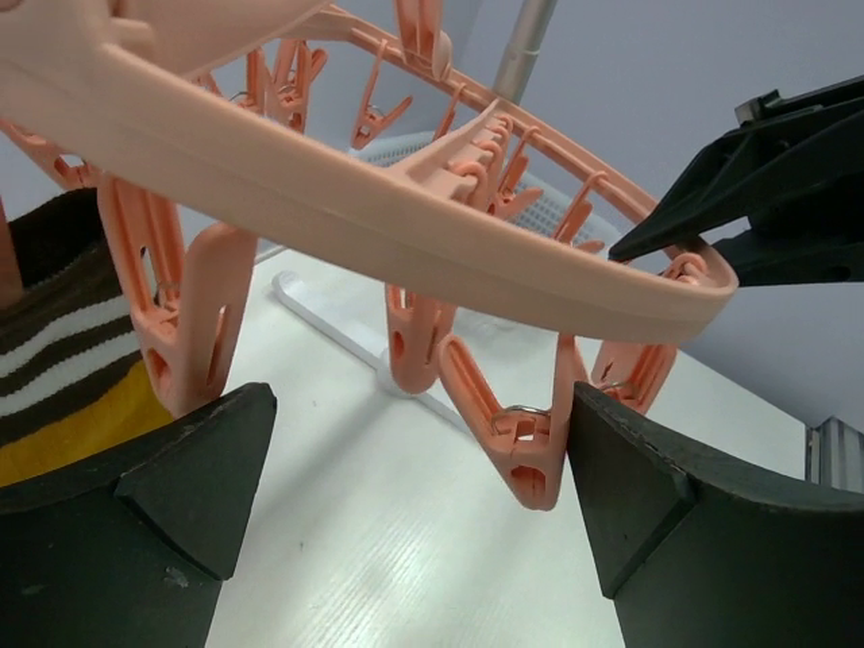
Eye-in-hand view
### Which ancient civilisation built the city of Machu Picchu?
The Inca

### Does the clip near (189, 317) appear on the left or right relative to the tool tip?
Left, that's it.

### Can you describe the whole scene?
A peach-coloured plastic rack with dangling clips fills the upper part of the view, with dark gripper jaws at the lower left and right and another black gripper reaching in from the right. Striped fabric in dark brown, white and yellow is at the left. Below and behind are a white surface and a pale grey wall.

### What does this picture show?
A close-up from a gripper camera shows a peach-coloured plastic hanging rack with many clips, held above a white surface.

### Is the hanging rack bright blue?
No, it's peach-coloured.

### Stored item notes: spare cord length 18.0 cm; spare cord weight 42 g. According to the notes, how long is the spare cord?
18.0 cm

